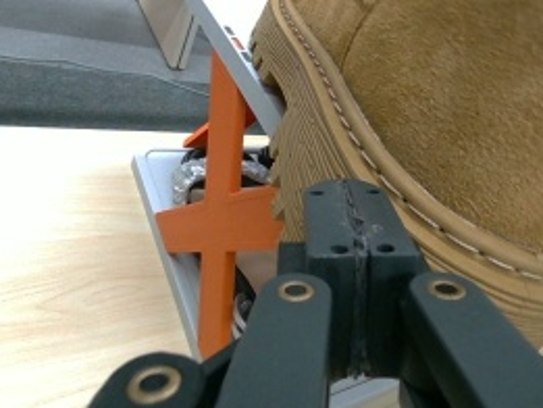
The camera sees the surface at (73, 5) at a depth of 1752 mm.
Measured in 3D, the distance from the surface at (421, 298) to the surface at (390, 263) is 13 mm.
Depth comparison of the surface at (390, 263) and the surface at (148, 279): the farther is the surface at (148, 279).
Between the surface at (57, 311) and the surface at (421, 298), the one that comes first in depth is the surface at (421, 298).
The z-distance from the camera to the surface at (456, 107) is 133 mm.
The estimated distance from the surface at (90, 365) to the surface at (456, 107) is 246 mm.
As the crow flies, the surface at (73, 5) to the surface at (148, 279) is 1776 mm.
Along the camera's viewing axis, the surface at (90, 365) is 273 mm out.
